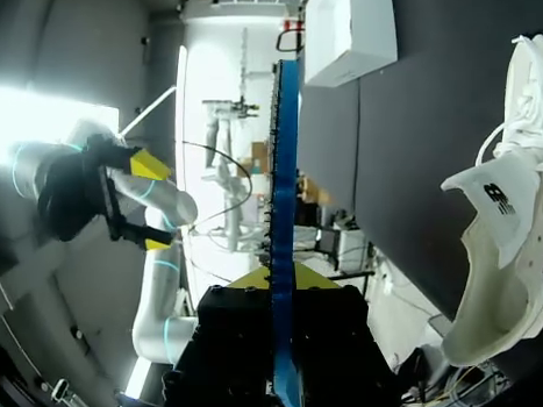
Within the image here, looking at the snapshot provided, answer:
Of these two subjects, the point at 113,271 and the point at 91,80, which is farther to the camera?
the point at 113,271

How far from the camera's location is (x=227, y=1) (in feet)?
12.239

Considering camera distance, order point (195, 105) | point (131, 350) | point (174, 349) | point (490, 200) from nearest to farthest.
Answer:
point (490, 200), point (174, 349), point (131, 350), point (195, 105)

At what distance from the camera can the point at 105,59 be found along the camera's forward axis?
2533 mm

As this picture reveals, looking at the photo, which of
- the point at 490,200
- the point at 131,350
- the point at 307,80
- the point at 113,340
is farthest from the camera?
the point at 131,350

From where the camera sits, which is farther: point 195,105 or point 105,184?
point 195,105

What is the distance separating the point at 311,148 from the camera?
1.082 meters

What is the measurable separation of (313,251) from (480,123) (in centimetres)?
216.3

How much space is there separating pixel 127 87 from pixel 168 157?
162.7 cm

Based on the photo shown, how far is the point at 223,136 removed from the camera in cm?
248.2

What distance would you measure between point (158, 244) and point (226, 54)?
5.035 m

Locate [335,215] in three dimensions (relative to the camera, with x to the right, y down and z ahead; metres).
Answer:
(0.636, 0.128, 2.411)

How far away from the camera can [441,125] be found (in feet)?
0.919

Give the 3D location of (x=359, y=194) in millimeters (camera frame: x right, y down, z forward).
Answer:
(221, -19, 593)

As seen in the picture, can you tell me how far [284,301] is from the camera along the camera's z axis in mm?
79

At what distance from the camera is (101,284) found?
284.4 centimetres

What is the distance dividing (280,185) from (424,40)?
397mm

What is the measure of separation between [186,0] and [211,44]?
1255 mm

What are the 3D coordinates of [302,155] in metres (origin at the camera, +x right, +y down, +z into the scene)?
(0.163, -0.251, 1.264)

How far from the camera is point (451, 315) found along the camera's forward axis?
25.6 cm

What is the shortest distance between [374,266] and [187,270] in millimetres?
4206

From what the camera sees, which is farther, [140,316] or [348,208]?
[348,208]

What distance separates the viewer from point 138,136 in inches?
156.45
